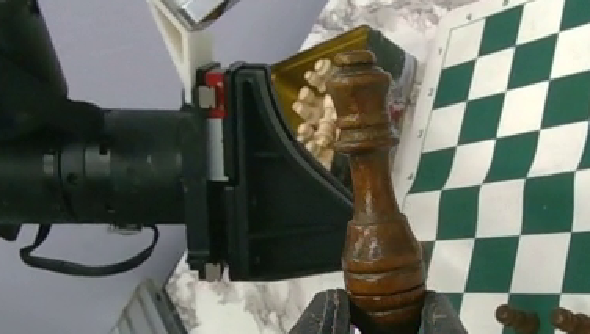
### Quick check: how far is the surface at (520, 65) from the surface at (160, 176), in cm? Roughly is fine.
27 cm

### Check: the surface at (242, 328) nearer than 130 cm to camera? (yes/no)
Yes

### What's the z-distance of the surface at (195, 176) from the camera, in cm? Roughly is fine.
31 cm

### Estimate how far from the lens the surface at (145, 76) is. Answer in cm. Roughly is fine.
78 cm

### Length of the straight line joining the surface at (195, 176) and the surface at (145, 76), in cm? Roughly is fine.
49 cm

